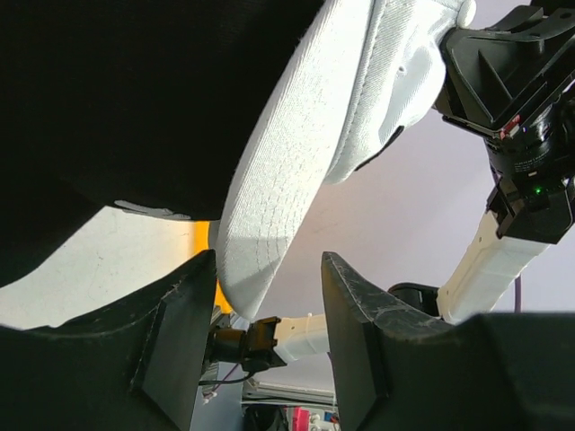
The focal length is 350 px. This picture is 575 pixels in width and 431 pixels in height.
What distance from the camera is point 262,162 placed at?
0.323 ft

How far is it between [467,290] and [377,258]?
44.4 centimetres

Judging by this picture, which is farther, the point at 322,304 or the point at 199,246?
the point at 322,304

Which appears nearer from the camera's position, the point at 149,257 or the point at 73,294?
the point at 73,294

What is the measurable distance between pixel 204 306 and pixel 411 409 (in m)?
0.09

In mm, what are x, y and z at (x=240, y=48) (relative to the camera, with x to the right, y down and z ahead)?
(-11, -47, 97)

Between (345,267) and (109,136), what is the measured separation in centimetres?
9.1

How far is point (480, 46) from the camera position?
23.8 centimetres

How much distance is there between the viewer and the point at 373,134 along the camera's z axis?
0.12 metres

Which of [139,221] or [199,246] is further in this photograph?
[199,246]

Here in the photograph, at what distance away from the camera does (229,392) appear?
823 millimetres

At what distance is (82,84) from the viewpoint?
0.11 metres

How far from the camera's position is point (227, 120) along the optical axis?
110 mm

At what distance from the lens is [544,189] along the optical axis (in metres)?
0.34

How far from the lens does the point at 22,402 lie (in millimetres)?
44

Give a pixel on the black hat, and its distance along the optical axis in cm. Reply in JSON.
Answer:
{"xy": [126, 100], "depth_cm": 10.9}

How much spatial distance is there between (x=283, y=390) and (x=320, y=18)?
99.6 cm

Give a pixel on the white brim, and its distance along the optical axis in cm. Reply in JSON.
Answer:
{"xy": [270, 206], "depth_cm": 10.7}

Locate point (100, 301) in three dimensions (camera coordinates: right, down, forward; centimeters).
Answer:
(-18.5, 8.4, 35.8)
